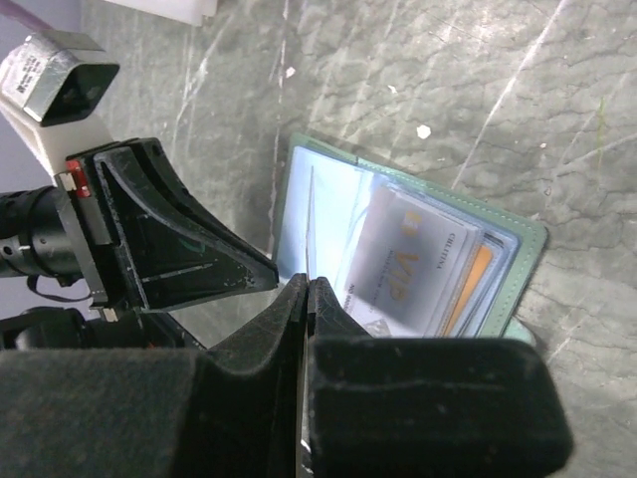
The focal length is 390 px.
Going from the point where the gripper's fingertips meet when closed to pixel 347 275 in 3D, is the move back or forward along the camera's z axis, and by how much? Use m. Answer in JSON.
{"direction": "forward", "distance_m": 0.072}

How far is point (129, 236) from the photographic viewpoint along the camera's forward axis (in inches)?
8.87

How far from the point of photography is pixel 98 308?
226 mm

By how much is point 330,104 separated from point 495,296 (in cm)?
14.1

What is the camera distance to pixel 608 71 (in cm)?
13.6

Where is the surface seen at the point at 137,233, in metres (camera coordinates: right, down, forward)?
(-0.111, -0.002, 0.230)

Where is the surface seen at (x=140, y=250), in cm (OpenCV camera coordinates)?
(-11.0, 0.8, 23.2)

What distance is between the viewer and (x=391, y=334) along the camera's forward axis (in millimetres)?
202

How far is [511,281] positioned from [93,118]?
0.244 meters

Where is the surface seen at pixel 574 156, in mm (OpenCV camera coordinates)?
(94, -30, 146)

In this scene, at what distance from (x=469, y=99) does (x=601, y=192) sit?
0.066 m

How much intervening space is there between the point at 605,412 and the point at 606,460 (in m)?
0.019

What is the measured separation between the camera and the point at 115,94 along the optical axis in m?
0.505

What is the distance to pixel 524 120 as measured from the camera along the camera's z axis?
0.158 metres

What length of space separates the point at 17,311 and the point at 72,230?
1.910ft

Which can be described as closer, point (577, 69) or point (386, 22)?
point (577, 69)

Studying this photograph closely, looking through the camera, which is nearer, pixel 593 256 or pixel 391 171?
pixel 593 256

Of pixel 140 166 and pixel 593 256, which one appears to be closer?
pixel 593 256

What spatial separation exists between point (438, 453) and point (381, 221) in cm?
17.5

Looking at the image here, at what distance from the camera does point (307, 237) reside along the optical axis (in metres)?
0.250

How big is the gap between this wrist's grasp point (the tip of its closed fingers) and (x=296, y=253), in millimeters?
112

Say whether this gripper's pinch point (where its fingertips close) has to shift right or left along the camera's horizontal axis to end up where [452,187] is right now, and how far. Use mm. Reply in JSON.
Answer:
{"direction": "right", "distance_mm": 62}

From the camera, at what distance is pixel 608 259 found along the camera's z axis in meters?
0.142

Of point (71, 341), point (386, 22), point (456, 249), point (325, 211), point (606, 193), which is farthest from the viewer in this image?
point (71, 341)

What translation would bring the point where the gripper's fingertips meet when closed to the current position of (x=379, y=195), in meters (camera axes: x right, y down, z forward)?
(0.030, -0.037, 0.050)

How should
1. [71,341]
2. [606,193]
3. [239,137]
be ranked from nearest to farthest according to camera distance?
[606,193]
[239,137]
[71,341]

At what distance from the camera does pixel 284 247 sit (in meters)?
0.269
